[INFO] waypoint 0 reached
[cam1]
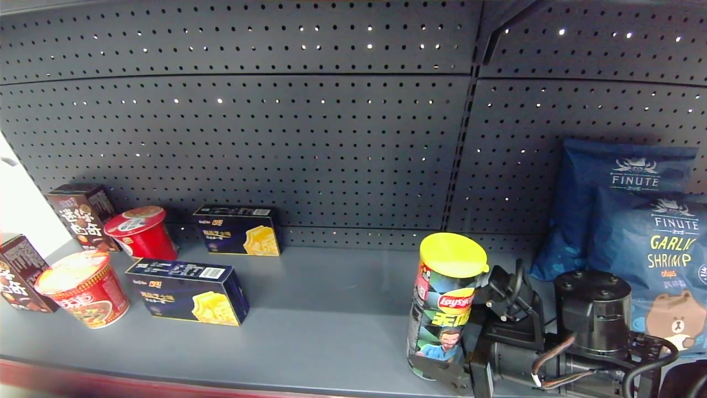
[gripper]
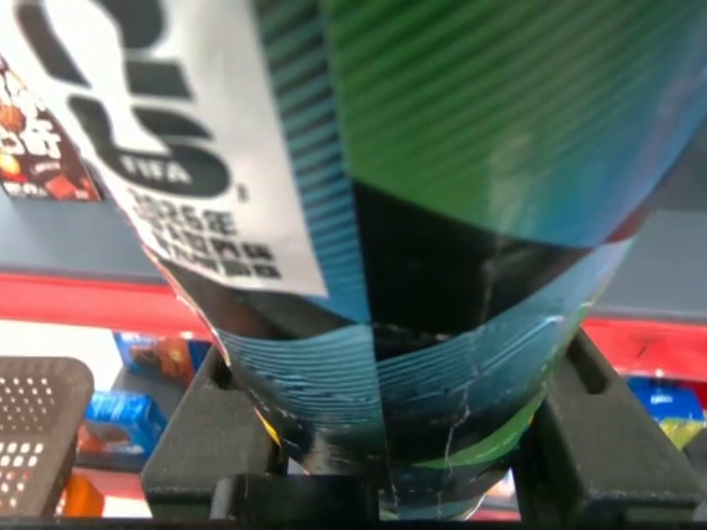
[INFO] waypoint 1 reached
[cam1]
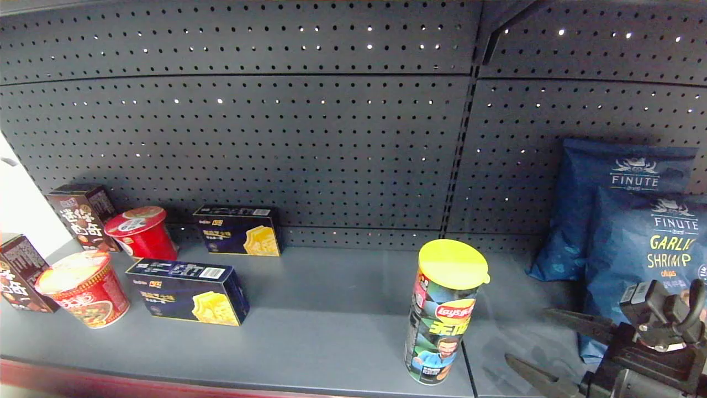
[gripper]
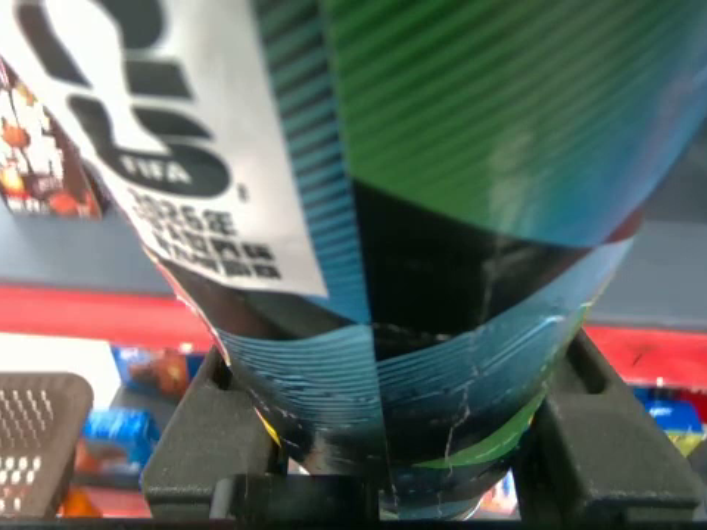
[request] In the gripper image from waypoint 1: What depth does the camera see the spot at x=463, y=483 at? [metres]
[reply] 0.081 m
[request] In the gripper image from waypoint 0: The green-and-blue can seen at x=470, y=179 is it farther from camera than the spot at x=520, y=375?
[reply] No
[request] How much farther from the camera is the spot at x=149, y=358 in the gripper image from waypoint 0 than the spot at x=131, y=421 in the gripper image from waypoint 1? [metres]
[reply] 0.131 m
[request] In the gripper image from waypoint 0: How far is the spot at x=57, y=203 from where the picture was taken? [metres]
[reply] 0.417 m
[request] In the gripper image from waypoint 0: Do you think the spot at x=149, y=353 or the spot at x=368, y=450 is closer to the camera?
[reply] The spot at x=368, y=450
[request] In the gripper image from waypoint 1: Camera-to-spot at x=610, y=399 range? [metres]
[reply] 0.077 m
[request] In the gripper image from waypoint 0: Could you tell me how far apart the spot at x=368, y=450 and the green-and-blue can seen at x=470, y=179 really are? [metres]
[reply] 0.048 m
